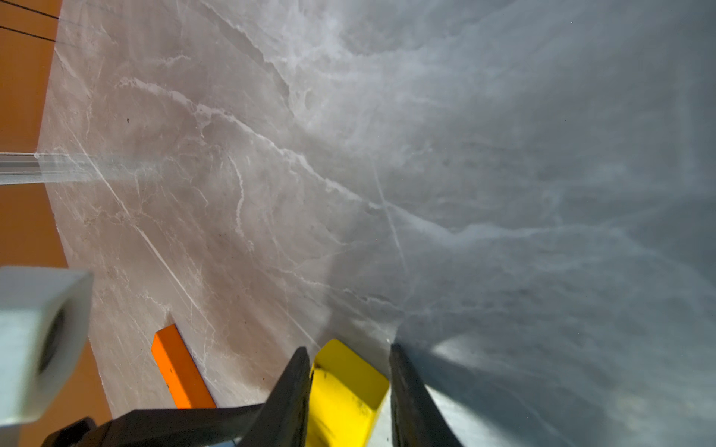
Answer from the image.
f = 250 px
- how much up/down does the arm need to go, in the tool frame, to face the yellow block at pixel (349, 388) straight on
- 0.8 cm down.
